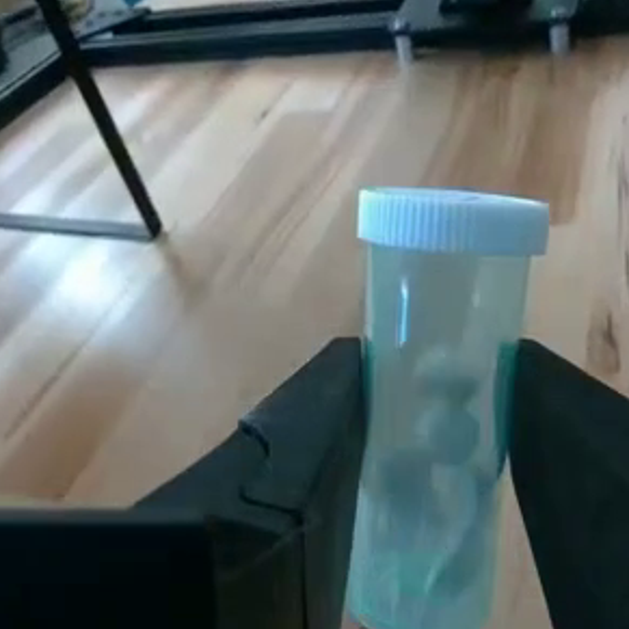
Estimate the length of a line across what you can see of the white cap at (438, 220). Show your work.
Actual size ≈ 2.5 cm
Opposite edges: (360, 216), (548, 226)
Size in pixels = √((548 - 360)² + (226 - 216)²) = 188 px
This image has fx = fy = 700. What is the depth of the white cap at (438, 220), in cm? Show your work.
Depth = focal length × actual size / size in pixels = 700 × 2.5 / 188 = 9.3 cm
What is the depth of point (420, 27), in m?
0.48
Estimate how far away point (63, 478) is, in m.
0.26
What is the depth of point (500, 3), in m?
0.48
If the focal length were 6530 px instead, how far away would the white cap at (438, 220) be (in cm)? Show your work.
Depth = focal length × actual size / size in pixels = 6530 × 2.5 / 188 = 86.8 cm
